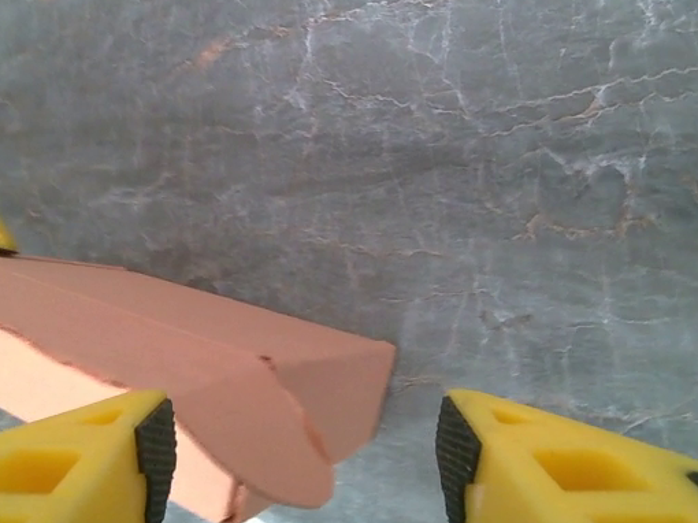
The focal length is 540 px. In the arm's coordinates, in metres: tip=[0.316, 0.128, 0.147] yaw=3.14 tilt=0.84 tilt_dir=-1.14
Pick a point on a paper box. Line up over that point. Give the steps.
Paper box: pixel (114, 344)
Spot straight below the gripper: (451, 390)
Gap right in the image ≈ -0.064 m
Gap up in the image ≈ 0.015 m
Image right, in the arm's axes = (cos(yaw), sin(yaw)) = (cos(3.14), sin(3.14)) = (-1.000, 0.002)
Image up, in the arm's axes = (-sin(yaw), cos(yaw)) = (-0.002, -1.000)
Move = gap right × image right + gap up × image up = -0.064 × (-1.000, 0.002) + 0.015 × (-0.002, -1.000) = (0.064, -0.015) m
New position = tip + move = (0.316, 0.128) + (0.064, -0.015) = (0.380, 0.113) m
Length of the move = √(0.064² + (-0.015)²) = 0.066 m
Already lined up (within 0.02 m)? 0.066 ≥ 0.02, so no
